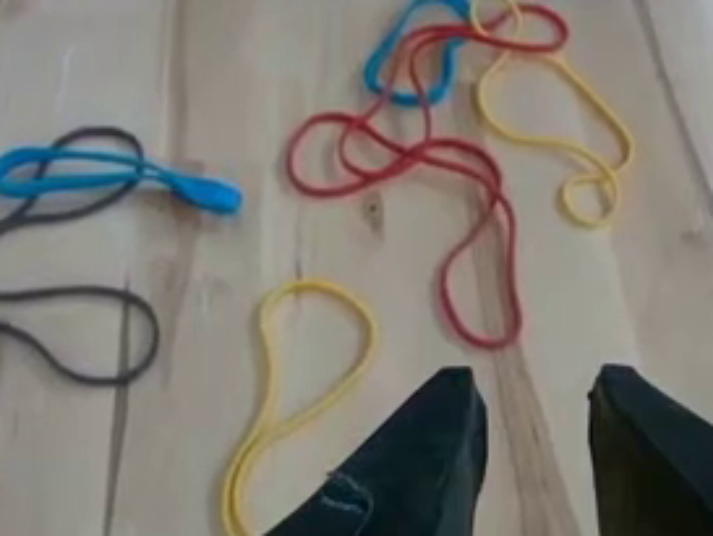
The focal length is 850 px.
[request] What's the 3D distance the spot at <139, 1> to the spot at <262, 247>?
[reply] 128mm
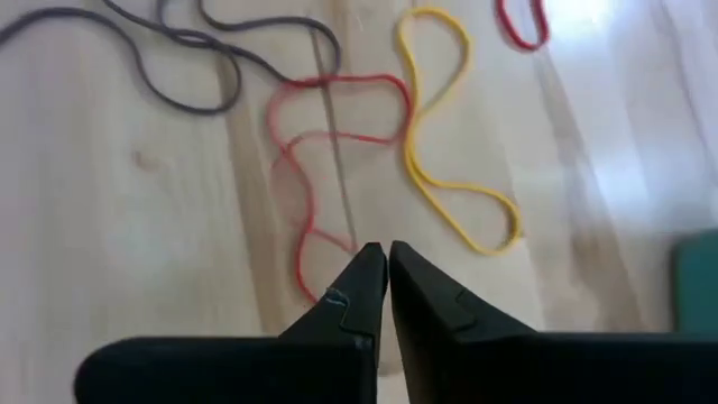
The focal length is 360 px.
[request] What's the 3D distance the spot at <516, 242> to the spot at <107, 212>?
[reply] 180mm
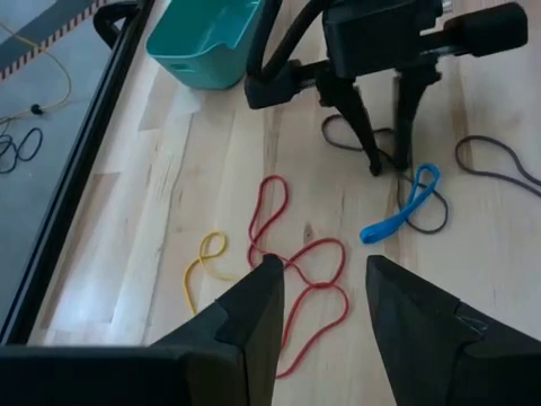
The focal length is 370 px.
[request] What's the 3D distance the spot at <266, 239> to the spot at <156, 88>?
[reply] 272mm
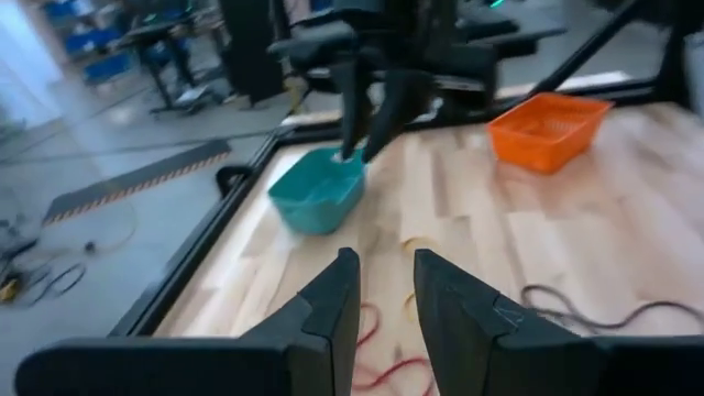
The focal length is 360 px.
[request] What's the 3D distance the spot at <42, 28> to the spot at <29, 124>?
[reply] 1272mm
